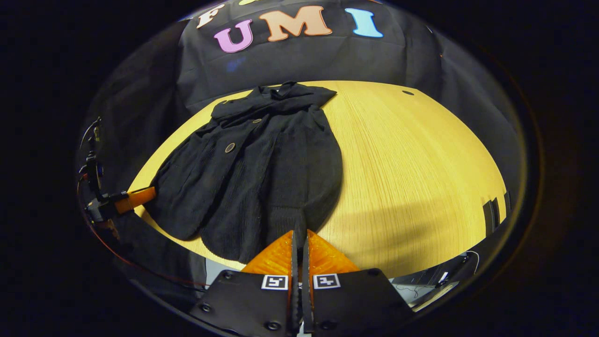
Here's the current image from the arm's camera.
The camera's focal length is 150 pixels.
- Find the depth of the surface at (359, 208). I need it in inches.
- Somewhere near 6.2 in.
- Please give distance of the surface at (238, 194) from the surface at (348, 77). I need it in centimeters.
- That's roughly 85.7 cm.
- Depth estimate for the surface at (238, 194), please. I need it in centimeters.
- Depth: 19.1 cm.
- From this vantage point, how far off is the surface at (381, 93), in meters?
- Its depth is about 0.391 m.
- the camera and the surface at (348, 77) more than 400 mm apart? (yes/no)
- yes
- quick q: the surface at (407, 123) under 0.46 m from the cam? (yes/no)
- yes
